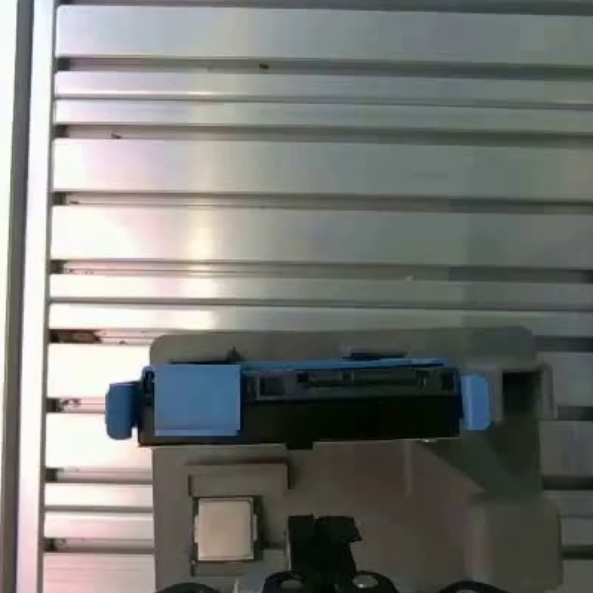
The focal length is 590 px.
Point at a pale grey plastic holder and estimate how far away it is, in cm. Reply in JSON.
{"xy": [484, 467], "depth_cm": 32.8}
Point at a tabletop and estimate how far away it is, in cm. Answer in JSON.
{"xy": [328, 150], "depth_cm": 34.3}
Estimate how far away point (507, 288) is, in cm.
34.0
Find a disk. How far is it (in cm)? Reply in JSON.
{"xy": [298, 402], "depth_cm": 18.3}
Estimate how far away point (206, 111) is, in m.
0.344
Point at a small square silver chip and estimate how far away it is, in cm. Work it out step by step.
Pixel: (226, 528)
Edges: (194, 529), (260, 529)
Span in the image = 260 - 194 = 66 px
Physical span ≈ 3.5 cm
Depth = focal length * physical span / span in the image = 590 * 3.5 / 66 = 31.3 cm
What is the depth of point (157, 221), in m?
0.342
